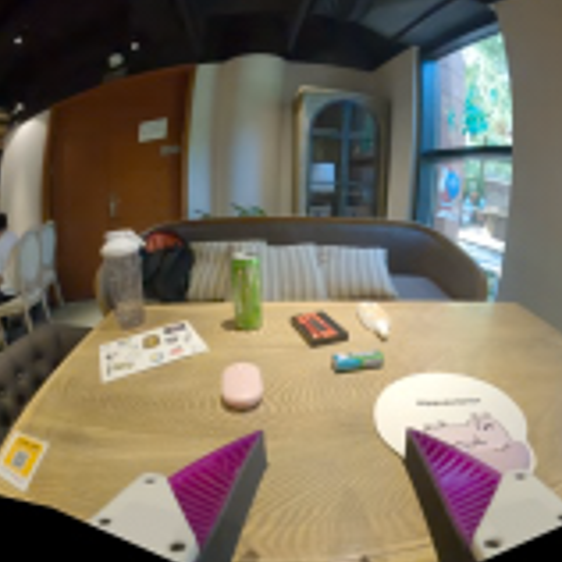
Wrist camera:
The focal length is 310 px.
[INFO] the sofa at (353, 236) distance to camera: 162.8 cm
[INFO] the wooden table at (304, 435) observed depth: 34.5 cm
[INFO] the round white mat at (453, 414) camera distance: 34.7 cm
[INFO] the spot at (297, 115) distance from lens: 256.4 cm
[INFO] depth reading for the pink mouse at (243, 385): 41.5 cm
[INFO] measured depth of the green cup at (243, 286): 60.4 cm
